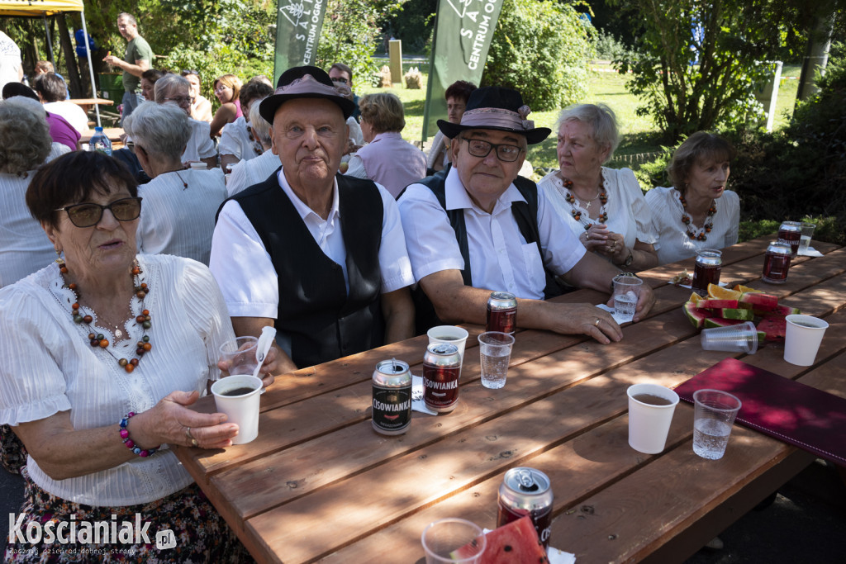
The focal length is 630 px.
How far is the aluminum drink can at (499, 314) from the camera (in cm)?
237.1
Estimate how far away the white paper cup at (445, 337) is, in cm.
222.9
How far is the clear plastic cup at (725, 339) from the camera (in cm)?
246.5
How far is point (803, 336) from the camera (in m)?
2.35
